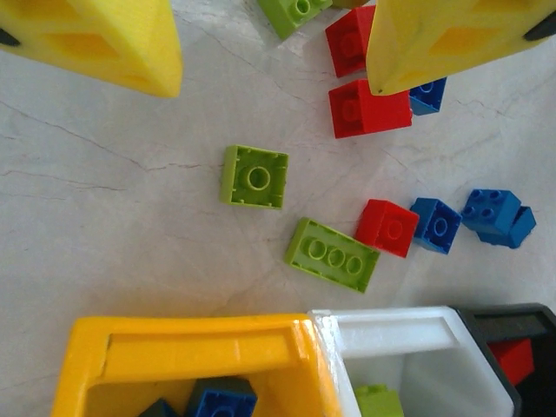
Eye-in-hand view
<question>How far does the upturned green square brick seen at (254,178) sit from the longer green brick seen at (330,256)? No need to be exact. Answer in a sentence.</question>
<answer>The real-world distance between the longer green brick seen at (330,256) and the upturned green square brick seen at (254,178) is approximately 3 in.</answer>
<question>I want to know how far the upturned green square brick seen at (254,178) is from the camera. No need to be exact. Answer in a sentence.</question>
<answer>In this image, the depth of the upturned green square brick seen at (254,178) is roughly 8 in.</answer>
